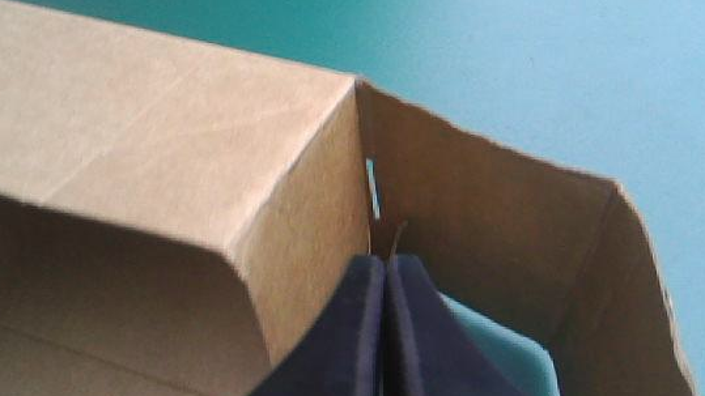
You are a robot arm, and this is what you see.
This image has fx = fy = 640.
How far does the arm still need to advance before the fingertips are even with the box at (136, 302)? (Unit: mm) about 234mm
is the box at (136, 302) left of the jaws yes
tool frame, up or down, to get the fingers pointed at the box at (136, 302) down
